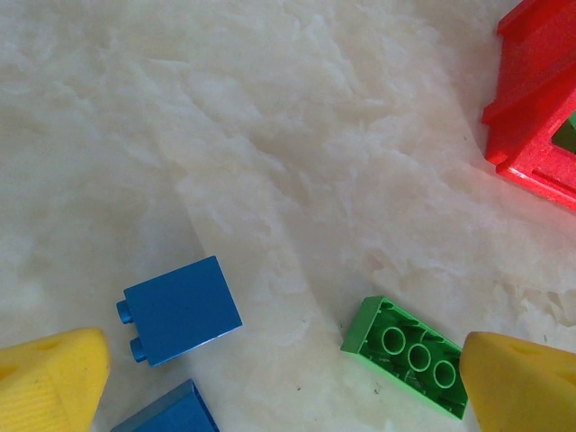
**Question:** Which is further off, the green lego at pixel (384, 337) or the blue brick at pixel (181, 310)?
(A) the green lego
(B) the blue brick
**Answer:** A

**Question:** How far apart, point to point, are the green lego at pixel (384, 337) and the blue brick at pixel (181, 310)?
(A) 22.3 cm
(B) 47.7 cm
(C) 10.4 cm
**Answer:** C

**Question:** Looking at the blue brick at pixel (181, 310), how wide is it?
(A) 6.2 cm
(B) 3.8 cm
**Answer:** B

